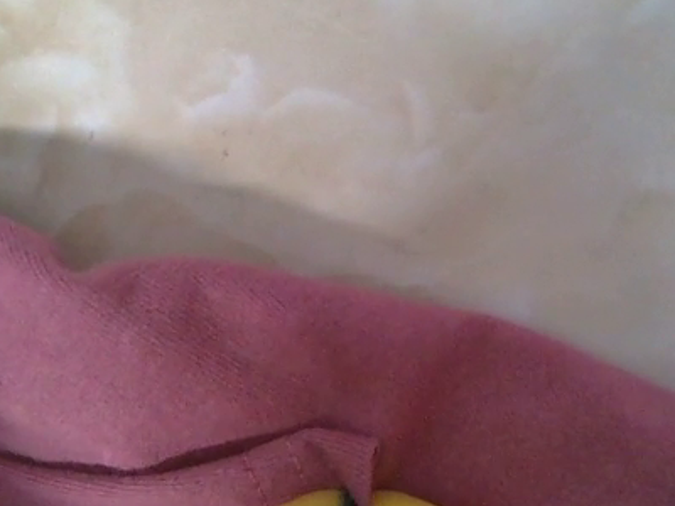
real distance pixel <466, 75> to pixel <73, 297>: 6.1 centimeters.
depth at pixel <623, 122>: 8.1 centimeters.
distance from camera to pixel <73, 297>: 9.2 centimeters.
measured depth of pixel <496, 39>: 8.3 centimeters.
depth at pixel <237, 402>: 9.2 centimeters.
depth reading for pixel <444, 252>: 8.8 centimeters.
distance from camera to pixel <466, 75>: 8.5 centimeters.
measured distance pixel <623, 122> to pixel <336, 199>: 3.8 centimeters.
